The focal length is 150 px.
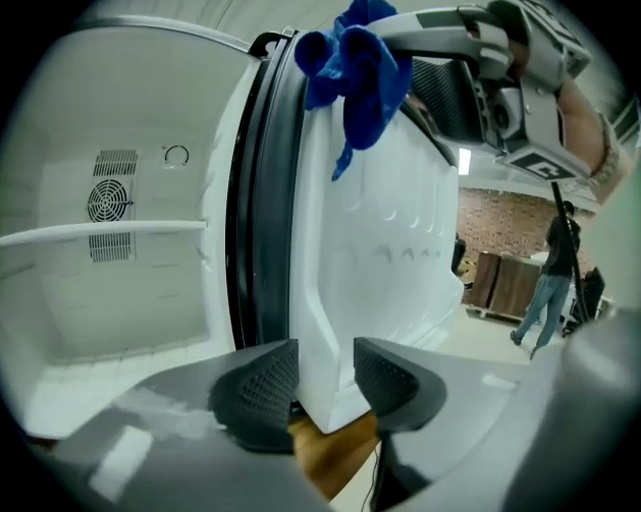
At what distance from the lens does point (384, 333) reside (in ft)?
0.678

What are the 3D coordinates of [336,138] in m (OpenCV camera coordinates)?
(0.014, -0.107, 0.121)

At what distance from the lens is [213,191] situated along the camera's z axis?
4.58 inches

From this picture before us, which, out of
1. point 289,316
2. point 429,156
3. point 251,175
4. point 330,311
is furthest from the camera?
point 429,156

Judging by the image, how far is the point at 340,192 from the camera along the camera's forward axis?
0.131m

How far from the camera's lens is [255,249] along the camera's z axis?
0.097 metres

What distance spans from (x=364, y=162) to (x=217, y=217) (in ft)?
0.485

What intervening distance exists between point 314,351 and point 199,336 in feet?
0.890

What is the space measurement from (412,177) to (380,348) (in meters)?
0.216

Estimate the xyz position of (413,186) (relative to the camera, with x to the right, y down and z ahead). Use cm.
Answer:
(13.0, -9.9, 18.7)

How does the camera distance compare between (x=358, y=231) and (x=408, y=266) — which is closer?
(x=358, y=231)

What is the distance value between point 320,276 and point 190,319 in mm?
320

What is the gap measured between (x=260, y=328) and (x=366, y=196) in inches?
6.02

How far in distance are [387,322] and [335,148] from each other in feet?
0.750

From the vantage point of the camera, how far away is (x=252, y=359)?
69 mm

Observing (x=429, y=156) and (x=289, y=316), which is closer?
(x=289, y=316)

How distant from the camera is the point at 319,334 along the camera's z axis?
91 millimetres

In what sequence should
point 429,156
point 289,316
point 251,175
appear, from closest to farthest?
1. point 251,175
2. point 289,316
3. point 429,156

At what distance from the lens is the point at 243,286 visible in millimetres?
103

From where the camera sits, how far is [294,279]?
0.110 m

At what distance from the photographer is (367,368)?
0.086 metres

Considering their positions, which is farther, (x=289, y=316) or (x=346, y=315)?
(x=346, y=315)

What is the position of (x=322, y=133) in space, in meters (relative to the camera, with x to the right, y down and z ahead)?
(0.001, -0.086, 0.093)
